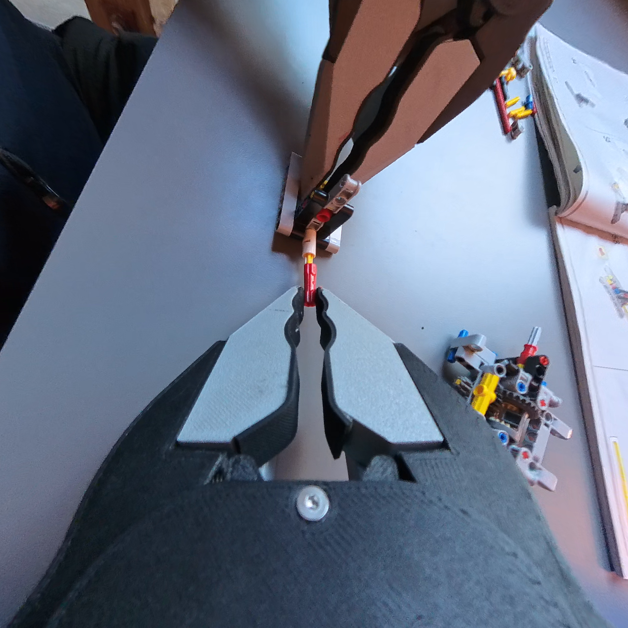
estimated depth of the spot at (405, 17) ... 0.114 m
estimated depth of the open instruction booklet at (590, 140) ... 0.261 m
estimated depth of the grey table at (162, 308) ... 0.137 m
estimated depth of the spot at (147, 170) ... 0.153 m
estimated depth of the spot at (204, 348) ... 0.138 m
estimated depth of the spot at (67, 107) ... 0.225 m
